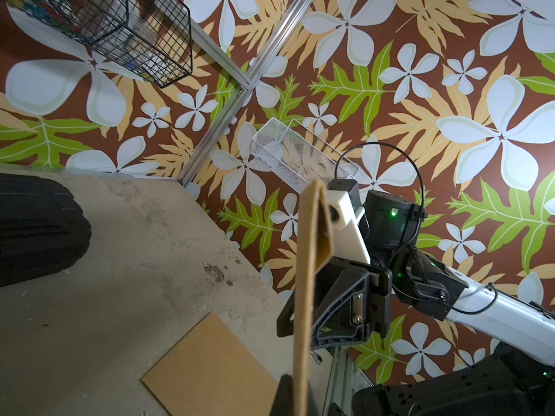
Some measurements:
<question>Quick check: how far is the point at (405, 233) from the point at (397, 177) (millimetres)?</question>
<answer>Approx. 367 millimetres.</answer>
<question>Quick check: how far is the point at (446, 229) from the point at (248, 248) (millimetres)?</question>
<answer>Approx. 585 millimetres.</answer>
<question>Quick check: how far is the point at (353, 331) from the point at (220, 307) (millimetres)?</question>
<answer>Approx. 355 millimetres.</answer>
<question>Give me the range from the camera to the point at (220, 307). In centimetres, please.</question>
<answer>Approx. 51 centimetres.</answer>
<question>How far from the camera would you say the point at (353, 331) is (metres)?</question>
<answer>Approx. 0.22 metres.</answer>
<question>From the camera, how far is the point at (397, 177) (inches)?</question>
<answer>Approx. 24 inches.</answer>
